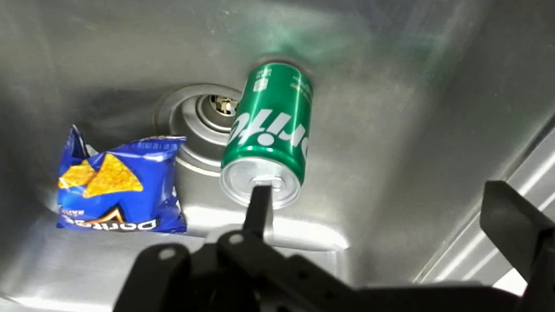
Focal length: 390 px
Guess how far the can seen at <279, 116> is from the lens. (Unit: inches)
Depth: 9.8 inches.
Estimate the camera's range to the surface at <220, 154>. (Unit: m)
Roughly 0.364 meters.
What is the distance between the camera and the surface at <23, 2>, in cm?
The camera is 28.2 centimeters from the surface at <23, 2>.
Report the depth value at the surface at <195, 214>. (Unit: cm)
I'd say 39.4 centimeters.
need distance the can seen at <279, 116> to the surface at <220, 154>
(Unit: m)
I get 0.128 meters.
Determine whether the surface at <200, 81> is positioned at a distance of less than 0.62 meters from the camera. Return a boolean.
True
